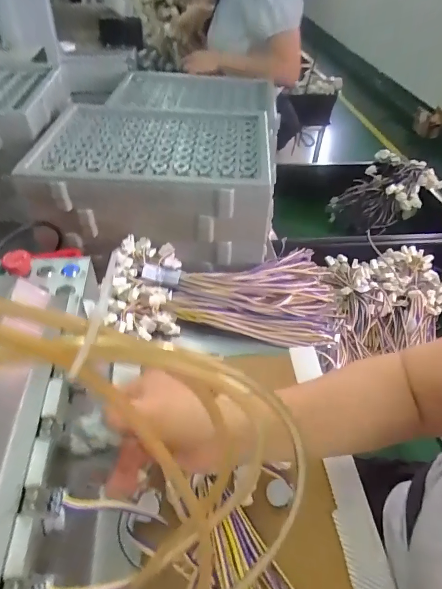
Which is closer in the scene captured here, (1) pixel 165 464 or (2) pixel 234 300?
(1) pixel 165 464

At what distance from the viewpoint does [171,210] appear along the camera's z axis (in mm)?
613

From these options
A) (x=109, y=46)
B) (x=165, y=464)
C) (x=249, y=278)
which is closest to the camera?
(x=165, y=464)

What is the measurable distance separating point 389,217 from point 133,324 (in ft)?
3.287

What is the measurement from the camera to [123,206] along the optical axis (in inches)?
24.29

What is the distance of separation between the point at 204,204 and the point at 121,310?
20.5cm

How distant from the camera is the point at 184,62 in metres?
1.225

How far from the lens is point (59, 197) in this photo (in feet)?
1.985

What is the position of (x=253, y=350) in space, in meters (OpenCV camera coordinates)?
(0.050, 0.086, 0.598)

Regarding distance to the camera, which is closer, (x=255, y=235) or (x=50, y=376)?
(x=50, y=376)

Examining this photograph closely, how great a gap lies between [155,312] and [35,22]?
972 millimetres

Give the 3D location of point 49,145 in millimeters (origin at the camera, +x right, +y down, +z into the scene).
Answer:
(-305, -264, 689)

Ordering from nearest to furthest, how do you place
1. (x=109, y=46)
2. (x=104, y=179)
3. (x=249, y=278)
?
(x=104, y=179)
(x=249, y=278)
(x=109, y=46)

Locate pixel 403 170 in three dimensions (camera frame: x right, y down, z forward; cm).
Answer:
(60.5, -40.9, 128.7)

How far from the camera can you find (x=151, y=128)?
743mm

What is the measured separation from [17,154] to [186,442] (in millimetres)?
643

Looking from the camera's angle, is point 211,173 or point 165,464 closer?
point 165,464

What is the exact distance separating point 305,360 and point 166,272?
10.37 inches

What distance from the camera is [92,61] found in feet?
3.581

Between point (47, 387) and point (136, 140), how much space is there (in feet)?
1.803

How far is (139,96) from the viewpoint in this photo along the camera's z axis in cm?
103.7

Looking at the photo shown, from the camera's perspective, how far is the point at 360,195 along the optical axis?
129.1cm

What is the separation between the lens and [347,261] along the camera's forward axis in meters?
0.965
